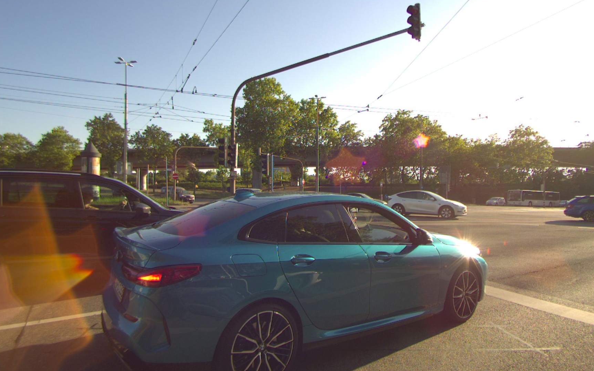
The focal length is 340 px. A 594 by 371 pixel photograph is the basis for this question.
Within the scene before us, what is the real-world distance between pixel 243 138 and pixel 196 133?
926 centimetres

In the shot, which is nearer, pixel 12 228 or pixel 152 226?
pixel 152 226

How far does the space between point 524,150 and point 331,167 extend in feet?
146

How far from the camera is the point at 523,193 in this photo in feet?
202

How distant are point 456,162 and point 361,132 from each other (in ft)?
69.2

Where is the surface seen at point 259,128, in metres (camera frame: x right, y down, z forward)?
(-5.08, -7.31, 45.59)

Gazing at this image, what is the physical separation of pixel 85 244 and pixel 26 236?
0.69m

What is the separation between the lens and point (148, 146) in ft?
238

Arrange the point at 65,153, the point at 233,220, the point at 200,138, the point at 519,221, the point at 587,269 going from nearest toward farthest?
1. the point at 233,220
2. the point at 587,269
3. the point at 519,221
4. the point at 200,138
5. the point at 65,153

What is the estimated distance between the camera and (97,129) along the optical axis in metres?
65.6

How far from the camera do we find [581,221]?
17.5m

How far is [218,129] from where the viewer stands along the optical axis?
52399 millimetres

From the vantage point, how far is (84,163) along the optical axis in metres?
29.7

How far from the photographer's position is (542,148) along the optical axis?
8066 cm

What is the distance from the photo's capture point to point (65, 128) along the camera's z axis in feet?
248

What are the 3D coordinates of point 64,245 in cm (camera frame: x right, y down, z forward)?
(-318, 79, 453)

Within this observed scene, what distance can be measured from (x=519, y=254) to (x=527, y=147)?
86.2 meters

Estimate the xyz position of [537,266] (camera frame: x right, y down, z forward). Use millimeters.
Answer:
(4782, 1555, 6886)

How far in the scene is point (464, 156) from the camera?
67.4 meters

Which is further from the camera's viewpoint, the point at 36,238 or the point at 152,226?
the point at 36,238

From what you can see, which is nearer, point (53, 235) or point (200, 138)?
point (53, 235)

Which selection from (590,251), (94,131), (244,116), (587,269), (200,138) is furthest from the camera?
(94,131)

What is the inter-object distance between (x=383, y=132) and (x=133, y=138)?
5350cm
